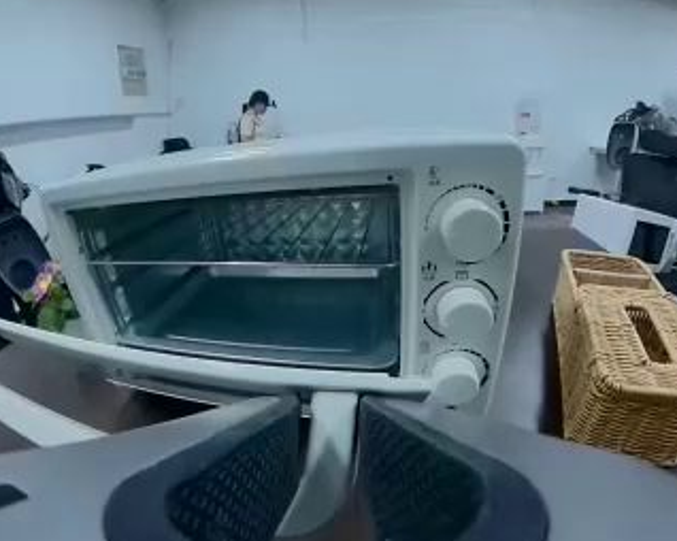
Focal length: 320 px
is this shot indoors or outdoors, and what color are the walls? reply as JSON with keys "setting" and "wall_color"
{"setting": "indoors", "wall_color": "white"}
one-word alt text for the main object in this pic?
Oven
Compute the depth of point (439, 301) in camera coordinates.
Somewhere near 21.7 centimeters.
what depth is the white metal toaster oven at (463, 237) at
Approximately 18.3 centimeters.
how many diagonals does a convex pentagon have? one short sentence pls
A convex pentagon has five diagonals.
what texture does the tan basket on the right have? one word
Woven
